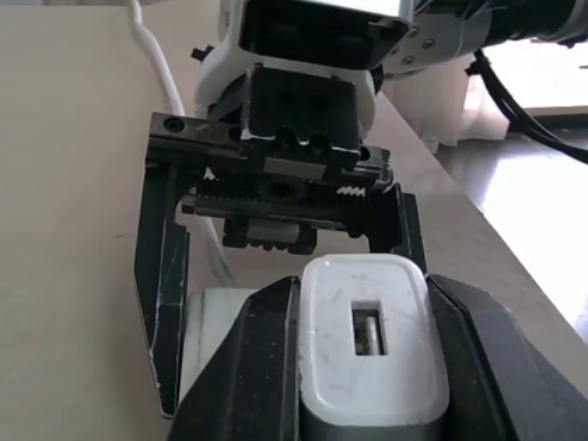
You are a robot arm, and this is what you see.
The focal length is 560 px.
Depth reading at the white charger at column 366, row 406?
7.5 centimetres.

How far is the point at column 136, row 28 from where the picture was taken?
47.2 centimetres.

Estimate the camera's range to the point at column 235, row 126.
16.7 centimetres.

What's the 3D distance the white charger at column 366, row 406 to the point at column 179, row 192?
10.6 centimetres.

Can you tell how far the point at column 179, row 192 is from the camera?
16.5 centimetres.

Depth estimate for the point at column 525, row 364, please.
6.9 centimetres.

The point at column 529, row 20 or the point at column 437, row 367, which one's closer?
The point at column 437, row 367.

